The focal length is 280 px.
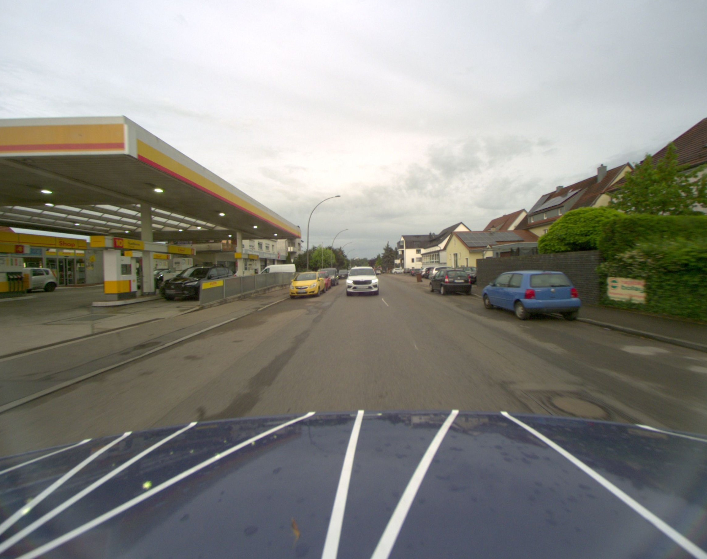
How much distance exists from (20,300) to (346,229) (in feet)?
155

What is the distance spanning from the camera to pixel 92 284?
24.5 meters

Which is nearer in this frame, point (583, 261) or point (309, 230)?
point (583, 261)

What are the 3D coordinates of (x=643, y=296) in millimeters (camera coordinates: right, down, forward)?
(8364, 487, 7820)

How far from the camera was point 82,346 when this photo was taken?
22.6 ft

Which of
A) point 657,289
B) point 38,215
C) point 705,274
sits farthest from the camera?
point 38,215

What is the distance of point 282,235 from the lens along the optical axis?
2953 centimetres

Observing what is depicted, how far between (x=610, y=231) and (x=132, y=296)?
1917cm

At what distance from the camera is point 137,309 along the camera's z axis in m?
12.1

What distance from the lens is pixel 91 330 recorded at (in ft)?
28.2

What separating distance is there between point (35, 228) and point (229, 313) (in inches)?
863

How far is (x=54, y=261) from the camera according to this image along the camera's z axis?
25699 mm

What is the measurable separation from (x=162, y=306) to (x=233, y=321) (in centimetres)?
534

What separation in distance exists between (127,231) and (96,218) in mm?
5829

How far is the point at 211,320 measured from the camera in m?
10.0

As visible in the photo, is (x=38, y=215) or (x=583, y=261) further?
(x=38, y=215)

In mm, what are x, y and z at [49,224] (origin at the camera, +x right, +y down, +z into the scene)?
(-21685, -3965, 20461)

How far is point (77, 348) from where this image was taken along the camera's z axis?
21.8ft

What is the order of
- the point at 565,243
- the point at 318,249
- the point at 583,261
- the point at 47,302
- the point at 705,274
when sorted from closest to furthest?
the point at 705,274, the point at 583,261, the point at 565,243, the point at 47,302, the point at 318,249

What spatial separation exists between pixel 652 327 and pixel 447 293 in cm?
931

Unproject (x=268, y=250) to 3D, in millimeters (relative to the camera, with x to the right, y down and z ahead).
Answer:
(-14625, -5063, 48412)

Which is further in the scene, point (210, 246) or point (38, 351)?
point (210, 246)

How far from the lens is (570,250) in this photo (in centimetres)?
1241
